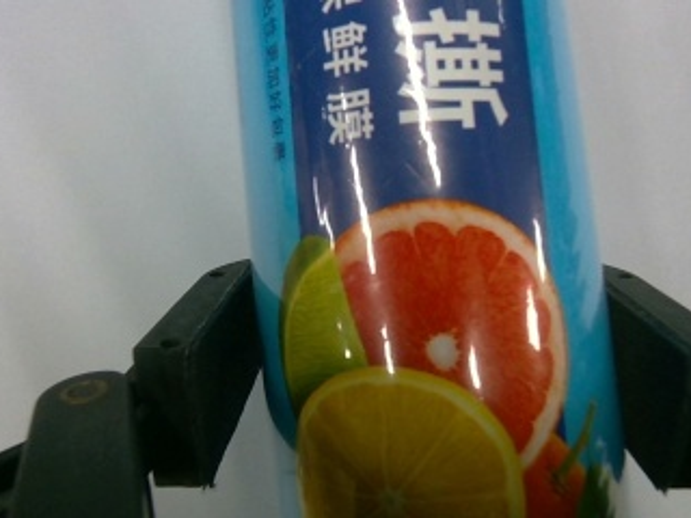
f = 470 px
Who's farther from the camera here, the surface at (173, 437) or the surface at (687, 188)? the surface at (687, 188)
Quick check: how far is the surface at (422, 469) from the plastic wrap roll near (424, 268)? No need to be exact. approximately 0.03 m
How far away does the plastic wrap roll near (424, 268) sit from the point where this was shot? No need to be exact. approximately 0.07 m
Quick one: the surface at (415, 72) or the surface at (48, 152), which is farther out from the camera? the surface at (48, 152)
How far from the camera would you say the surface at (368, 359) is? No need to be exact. approximately 0.07 m
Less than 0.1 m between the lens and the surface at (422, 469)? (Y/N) Y
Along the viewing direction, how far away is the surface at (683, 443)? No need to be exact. approximately 0.06 m
